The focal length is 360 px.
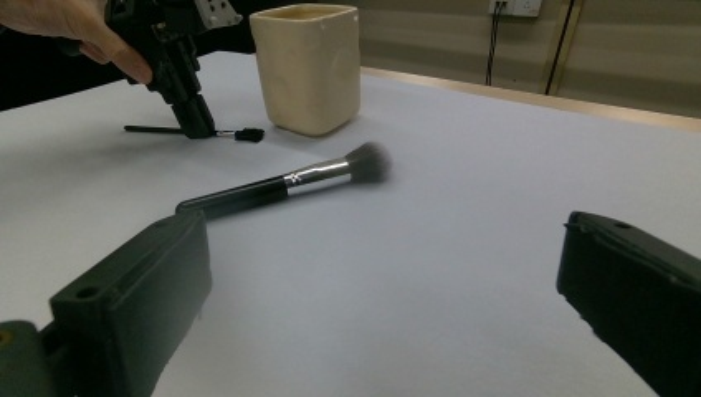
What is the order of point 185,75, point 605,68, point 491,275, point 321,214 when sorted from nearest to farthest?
point 491,275, point 321,214, point 185,75, point 605,68

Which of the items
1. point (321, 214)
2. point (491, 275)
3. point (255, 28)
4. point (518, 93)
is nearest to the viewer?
point (491, 275)

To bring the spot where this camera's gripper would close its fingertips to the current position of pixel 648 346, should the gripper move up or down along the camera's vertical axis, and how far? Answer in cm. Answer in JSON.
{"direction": "down", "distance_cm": 2.2}

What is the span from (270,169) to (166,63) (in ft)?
0.454

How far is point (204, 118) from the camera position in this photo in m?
0.364

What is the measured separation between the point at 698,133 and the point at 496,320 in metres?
0.310

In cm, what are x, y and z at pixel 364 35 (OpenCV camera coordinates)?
(6.7, -75.0, 165.8)

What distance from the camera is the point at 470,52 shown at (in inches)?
56.74

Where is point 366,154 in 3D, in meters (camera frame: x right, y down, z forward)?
(0.013, -0.034, 0.283)

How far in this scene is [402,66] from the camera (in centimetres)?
163.4

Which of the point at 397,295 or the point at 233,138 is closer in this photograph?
the point at 397,295

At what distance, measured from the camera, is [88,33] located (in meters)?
0.295

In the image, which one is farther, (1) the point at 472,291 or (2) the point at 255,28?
(2) the point at 255,28

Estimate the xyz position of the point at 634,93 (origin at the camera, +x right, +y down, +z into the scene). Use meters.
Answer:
(0.984, -0.362, 1.235)

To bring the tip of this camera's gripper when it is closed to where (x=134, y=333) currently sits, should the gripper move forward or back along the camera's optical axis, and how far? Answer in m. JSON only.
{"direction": "back", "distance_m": 0.053}

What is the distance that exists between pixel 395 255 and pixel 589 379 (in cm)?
11.0

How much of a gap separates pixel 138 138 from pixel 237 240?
223mm

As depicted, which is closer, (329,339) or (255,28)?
(329,339)

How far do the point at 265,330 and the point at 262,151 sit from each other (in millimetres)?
196

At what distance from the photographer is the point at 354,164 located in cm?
28.0

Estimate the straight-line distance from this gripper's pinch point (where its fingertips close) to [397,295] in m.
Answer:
0.098

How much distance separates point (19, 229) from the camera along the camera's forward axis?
262 millimetres

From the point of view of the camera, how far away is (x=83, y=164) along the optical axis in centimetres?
33.7

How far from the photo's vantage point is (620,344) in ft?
0.243

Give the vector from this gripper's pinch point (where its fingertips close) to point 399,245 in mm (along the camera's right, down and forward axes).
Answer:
(22, 24, 115)

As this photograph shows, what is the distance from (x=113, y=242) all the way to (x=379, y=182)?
0.195 metres

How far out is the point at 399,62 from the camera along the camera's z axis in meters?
1.629
